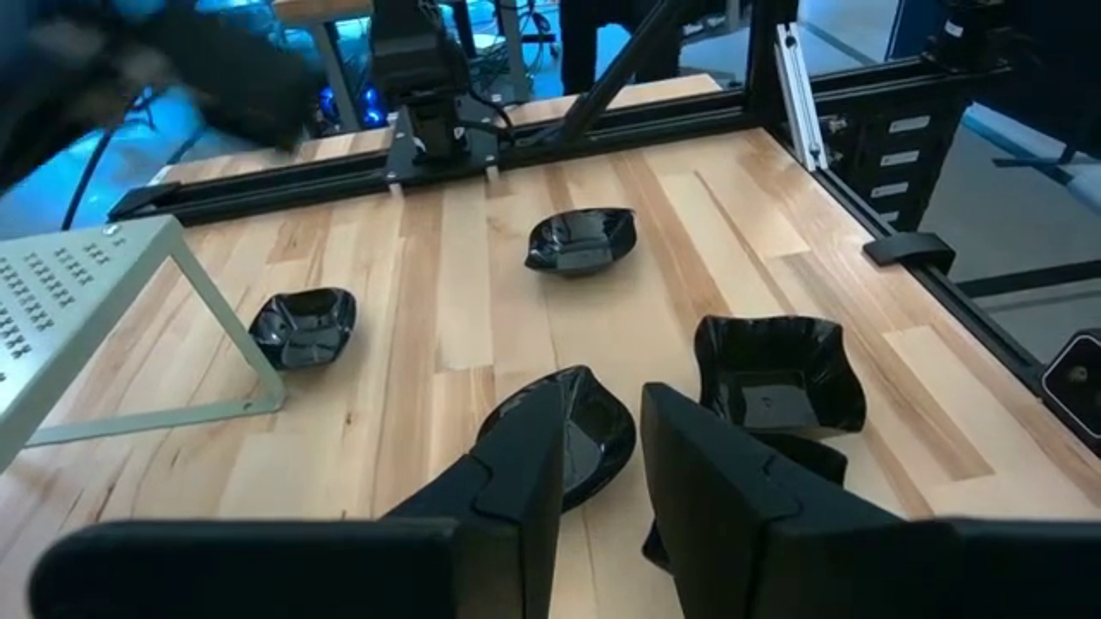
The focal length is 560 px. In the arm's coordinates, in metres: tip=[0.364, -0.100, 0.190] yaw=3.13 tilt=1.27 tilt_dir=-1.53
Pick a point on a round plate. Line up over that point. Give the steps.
Round plate: pixel (585, 429)
Going straight down, the gripper lands: below the image
Error right in the image ≈ -0.021 m
Error up in the image ≈ 0.142 m
Image right, in the arm's axes = (cos(yaw), sin(yaw)) = (cos(3.13), sin(3.13)) = (-1.000, 0.012)
Image up, in the arm's axes = (-sin(yaw), cos(yaw)) = (-0.012, -1.000)
Move = error right * image right + error up * image up = -0.021 * (-1.000, 0.012) + 0.142 * (-0.012, -1.000) = (0.019, -0.142) m
Target = tip + move = (0.364, -0.100) + (0.019, -0.142) = (0.383, -0.242) m
Distance to move = sqrt(0.019^2 + (-0.142)^2) = 0.143 m
Lined up already (within 0.02 m)? 0.143 >= 0.02, so no
